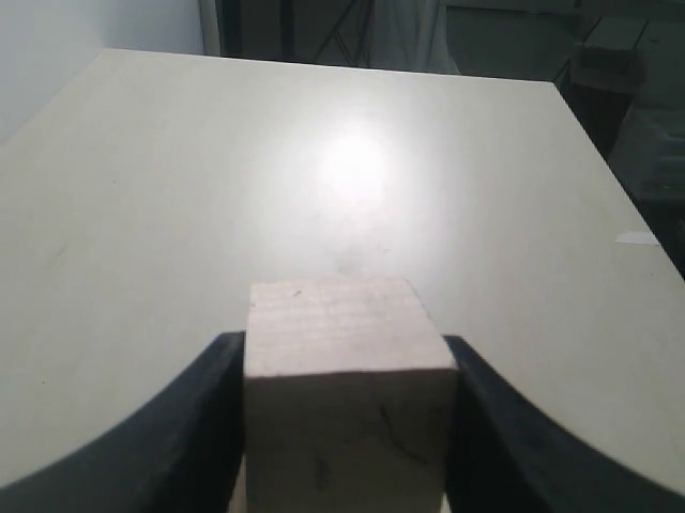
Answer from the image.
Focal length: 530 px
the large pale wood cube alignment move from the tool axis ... Right by 0.000 meters, up by 0.014 meters.
